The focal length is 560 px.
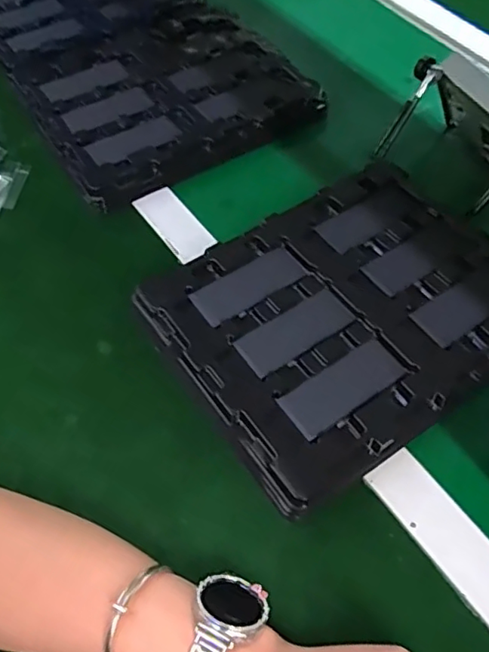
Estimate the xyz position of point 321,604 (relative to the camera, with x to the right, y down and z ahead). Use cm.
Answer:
(5.0, 18.2, 36.1)

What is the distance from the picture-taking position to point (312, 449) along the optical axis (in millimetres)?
377

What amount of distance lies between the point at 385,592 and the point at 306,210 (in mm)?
314

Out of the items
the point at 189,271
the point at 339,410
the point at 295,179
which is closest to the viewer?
the point at 339,410

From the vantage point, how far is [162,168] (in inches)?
21.91

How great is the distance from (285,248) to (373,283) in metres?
0.080

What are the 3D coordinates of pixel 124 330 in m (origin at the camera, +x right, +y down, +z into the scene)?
(-0.100, 0.004, 0.470)

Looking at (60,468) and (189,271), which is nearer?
(60,468)

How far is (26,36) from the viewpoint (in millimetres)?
692

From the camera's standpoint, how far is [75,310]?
0.484m

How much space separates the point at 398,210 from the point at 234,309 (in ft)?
0.587

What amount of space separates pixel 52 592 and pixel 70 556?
0.023 meters

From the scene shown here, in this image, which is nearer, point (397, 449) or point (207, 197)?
point (397, 449)

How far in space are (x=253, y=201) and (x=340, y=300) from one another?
18.0 cm

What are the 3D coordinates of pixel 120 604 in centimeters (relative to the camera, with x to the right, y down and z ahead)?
(-6.8, 15.4, 30.3)

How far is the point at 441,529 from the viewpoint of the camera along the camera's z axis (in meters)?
0.384

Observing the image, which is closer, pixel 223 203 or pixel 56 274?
pixel 56 274

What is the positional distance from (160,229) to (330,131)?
0.218m

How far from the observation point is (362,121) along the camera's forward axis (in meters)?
0.620

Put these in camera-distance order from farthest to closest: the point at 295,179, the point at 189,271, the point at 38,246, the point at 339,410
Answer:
the point at 295,179, the point at 38,246, the point at 189,271, the point at 339,410

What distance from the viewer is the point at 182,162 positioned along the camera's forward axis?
1.844 feet

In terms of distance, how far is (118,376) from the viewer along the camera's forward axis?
0.446 metres

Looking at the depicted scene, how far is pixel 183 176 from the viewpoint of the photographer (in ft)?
1.858
